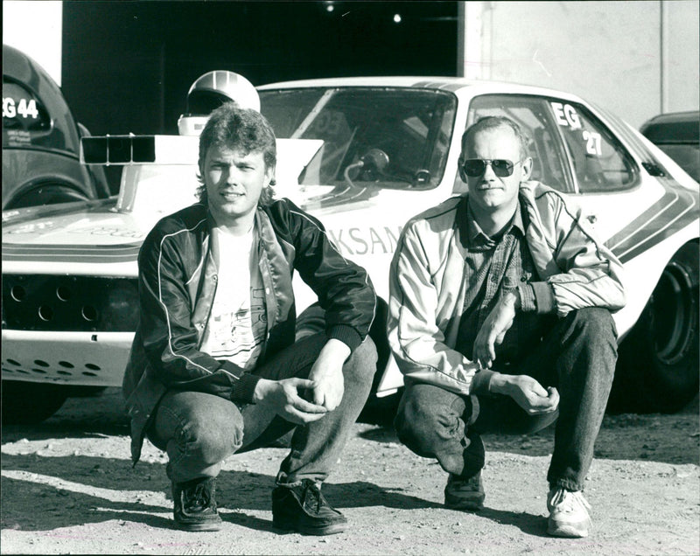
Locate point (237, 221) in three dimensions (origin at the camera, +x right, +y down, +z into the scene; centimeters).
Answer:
(-33, -17, 343)

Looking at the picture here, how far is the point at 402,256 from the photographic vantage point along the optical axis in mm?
3715

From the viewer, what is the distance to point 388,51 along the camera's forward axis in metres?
12.5

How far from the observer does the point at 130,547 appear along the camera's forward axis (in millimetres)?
3303

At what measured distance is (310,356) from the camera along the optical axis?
3.42 meters

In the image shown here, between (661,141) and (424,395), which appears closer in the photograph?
(424,395)

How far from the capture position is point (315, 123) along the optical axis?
17.1ft

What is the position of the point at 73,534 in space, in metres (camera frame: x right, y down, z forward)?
(-0.81, 0.76, 3.46)

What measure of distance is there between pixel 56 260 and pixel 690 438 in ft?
9.15

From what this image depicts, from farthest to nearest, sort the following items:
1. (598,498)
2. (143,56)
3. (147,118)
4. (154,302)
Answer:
(147,118), (143,56), (598,498), (154,302)

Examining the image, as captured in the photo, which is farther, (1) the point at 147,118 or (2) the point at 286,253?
(1) the point at 147,118

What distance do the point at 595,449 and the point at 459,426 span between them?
56.5 inches

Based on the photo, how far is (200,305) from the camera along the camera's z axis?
3383 mm

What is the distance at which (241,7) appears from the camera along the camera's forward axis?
21.6ft

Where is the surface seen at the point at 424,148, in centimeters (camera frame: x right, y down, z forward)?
(32, -56, 506)

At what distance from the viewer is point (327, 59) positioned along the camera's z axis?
12.6 metres

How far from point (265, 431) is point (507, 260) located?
36.9 inches

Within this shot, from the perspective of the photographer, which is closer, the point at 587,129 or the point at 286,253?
the point at 286,253

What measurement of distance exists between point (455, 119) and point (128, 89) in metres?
4.04

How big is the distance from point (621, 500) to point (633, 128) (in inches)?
105

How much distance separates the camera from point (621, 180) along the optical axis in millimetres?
5688

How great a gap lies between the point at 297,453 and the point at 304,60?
892 centimetres

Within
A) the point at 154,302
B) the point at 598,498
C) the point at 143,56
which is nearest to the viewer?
the point at 154,302
